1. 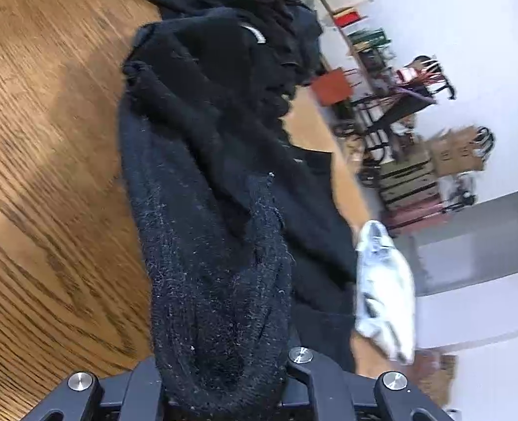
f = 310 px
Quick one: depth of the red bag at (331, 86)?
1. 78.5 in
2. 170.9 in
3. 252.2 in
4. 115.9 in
1.
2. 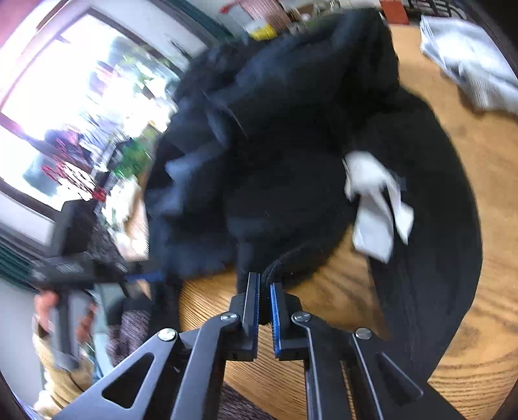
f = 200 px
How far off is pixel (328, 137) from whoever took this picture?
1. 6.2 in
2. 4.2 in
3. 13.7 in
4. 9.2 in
1.
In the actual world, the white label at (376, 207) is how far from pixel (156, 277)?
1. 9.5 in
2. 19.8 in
1.
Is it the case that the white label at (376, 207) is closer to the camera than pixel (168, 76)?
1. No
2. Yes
2.
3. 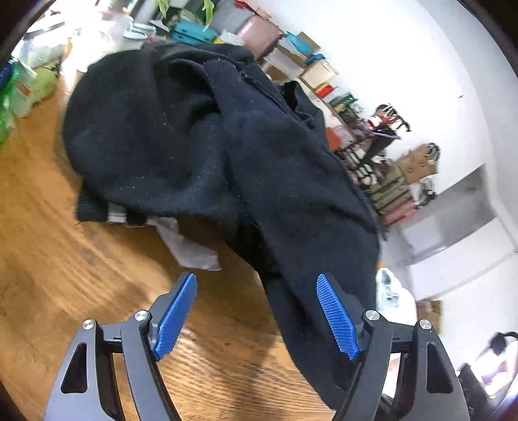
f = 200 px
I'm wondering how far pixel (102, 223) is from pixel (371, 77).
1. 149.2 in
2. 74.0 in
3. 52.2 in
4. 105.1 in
4.
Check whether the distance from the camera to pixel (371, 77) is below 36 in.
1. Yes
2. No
2.
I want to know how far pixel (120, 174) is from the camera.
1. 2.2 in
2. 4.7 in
2.
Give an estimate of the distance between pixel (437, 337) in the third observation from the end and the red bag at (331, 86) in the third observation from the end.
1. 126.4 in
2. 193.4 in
1.
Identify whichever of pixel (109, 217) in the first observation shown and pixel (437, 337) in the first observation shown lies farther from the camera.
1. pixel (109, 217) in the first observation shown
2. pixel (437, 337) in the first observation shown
2.
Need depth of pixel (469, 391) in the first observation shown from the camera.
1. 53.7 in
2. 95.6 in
2.
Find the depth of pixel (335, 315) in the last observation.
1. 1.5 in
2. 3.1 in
2.
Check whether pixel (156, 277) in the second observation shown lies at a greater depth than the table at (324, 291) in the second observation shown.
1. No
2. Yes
2.
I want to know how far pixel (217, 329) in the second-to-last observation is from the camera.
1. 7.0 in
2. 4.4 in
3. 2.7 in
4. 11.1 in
3.
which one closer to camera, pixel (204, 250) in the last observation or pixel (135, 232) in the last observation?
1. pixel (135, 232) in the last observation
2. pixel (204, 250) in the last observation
1.
